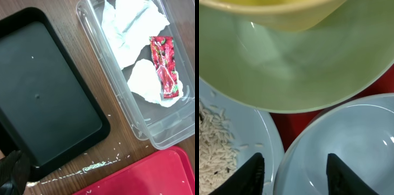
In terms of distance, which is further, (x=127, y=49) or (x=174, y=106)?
(x=174, y=106)

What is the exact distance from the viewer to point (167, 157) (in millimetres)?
402

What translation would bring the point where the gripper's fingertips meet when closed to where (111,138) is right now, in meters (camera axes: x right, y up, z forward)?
(0.024, -0.057, 0.288)

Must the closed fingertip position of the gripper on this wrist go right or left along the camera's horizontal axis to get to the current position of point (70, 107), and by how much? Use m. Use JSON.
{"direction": "left", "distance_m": 0.061}

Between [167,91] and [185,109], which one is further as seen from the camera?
[185,109]

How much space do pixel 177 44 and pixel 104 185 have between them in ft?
1.16

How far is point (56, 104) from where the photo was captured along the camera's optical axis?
0.36 m

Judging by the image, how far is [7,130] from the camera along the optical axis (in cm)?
35.3

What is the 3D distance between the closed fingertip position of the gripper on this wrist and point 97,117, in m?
0.28

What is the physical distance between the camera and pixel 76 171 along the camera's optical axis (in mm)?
377

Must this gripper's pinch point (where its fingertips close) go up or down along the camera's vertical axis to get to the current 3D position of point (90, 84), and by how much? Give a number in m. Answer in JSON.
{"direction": "up", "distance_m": 0.060}

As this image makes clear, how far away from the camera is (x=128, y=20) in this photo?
35.1cm

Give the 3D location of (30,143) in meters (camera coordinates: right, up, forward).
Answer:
(-0.132, -0.092, 0.360)

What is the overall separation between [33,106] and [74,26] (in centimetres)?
17.8

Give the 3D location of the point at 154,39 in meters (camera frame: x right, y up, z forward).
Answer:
(0.121, 0.124, 0.367)

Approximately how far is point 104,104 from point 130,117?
66 mm

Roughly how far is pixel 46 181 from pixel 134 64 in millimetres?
304

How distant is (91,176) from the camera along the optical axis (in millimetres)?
383

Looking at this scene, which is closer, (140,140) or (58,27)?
(58,27)

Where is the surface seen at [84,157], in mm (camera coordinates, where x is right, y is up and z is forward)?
(-28, -128, 378)

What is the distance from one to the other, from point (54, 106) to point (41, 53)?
105 millimetres

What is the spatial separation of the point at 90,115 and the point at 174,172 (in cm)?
24.9

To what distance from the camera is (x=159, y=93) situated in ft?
1.20

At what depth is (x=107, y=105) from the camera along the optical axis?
1.237ft

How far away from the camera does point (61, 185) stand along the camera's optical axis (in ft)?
1.23
